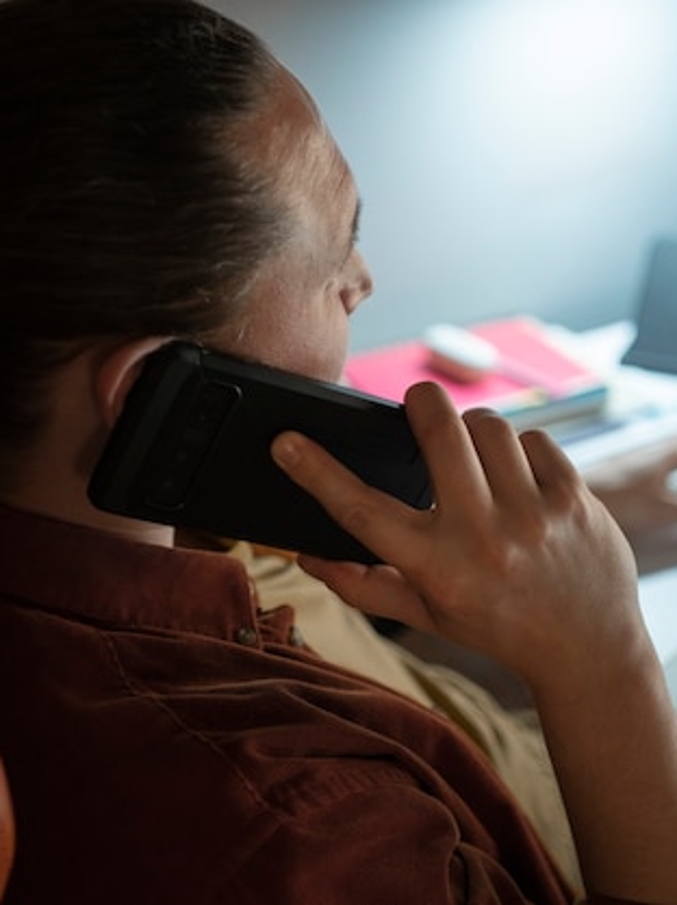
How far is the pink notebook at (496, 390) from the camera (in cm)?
134.0
